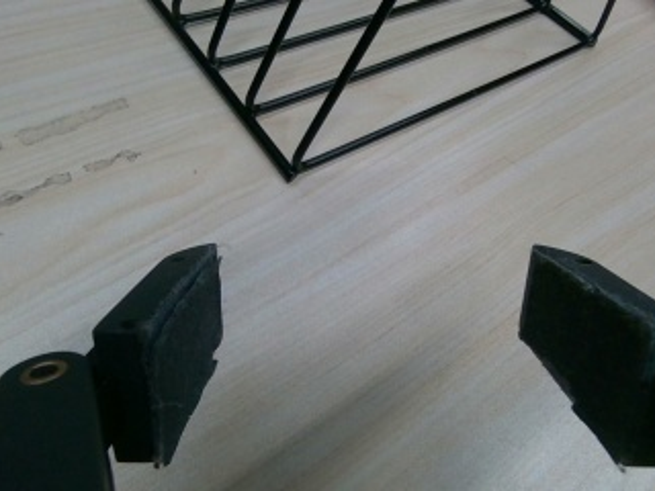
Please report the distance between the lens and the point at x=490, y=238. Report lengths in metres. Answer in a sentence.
The point at x=490, y=238 lies at roughly 0.163 m from the camera.
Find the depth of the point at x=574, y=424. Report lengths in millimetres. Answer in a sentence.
In this image, the depth of the point at x=574, y=424 is roughly 133 mm.
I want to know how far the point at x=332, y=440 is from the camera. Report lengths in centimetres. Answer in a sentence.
The range from the camera to the point at x=332, y=440 is 12.2 cm.
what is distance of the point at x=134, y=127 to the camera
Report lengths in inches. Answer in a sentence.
The distance between the lens and the point at x=134, y=127 is 6.6 in.
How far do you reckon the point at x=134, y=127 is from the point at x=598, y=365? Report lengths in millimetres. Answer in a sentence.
The actual distance between the point at x=134, y=127 and the point at x=598, y=365 is close to 165 mm.
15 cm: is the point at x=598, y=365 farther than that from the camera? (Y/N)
N.
